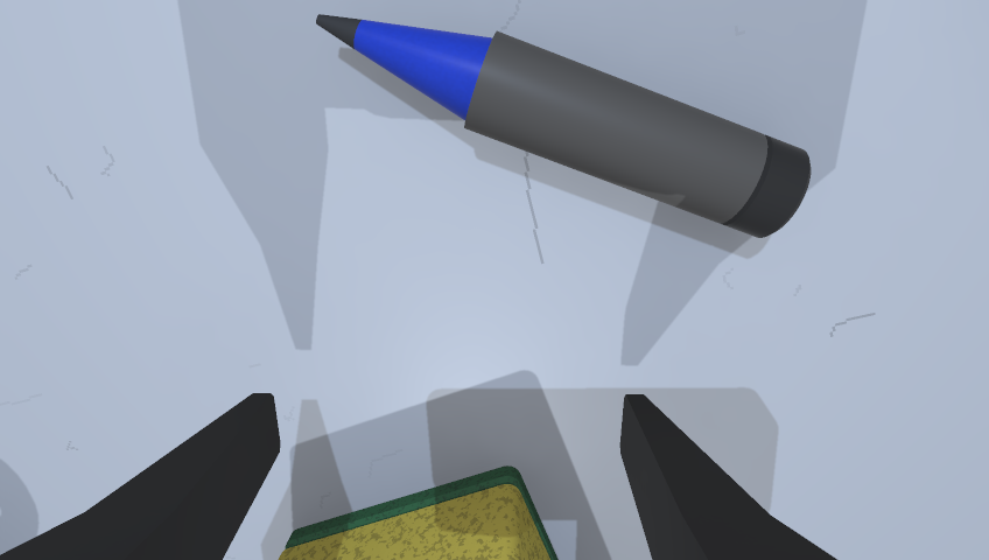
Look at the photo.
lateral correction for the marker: Right.
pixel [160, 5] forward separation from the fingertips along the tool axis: 2 cm.
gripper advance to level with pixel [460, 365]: 2 cm.
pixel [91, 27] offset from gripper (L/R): Left: 7 cm.
